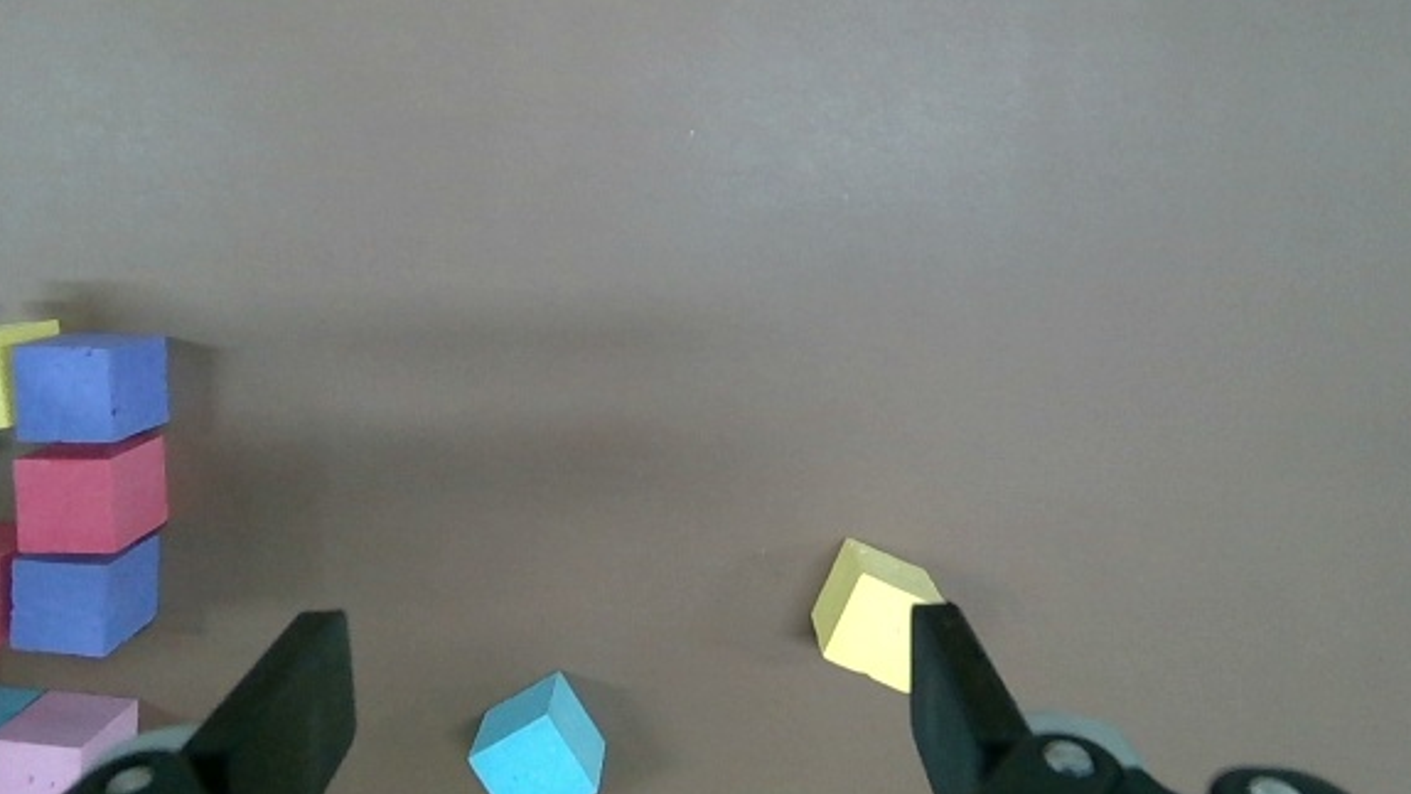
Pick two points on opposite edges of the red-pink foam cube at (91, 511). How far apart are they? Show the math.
Real size ≈ 6.6 cm
Edges: (87, 445), (94, 553)
Apparent size = √((94 - 87)² + (553 - 445)²) = 108 px
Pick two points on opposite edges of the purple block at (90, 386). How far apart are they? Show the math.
Real size ≈ 6.7 cm
Edges: (90, 335), (90, 443)
Apparent size = 443 - 335 = 108 px
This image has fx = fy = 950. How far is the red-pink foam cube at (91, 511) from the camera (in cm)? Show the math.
Distance = focal length · real size / apparent size = 950 · 6.6 / 108 = 58.1 cm
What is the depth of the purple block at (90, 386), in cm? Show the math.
Distance = focal length · real size / apparent size = 950 · 6.7 / 108 = 58.9 cm
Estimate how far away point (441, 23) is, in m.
0.609
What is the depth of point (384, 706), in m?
0.647
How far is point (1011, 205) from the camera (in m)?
0.612
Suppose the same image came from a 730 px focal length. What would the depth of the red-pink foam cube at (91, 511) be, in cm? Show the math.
Distance = focal length · real size / apparent size = 730 · 6.6 / 108 = 44.6 cm
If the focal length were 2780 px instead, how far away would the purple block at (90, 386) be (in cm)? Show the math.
Distance = focal length · real size / apparent size = 2780 · 6.7 / 108 = 172.5 cm
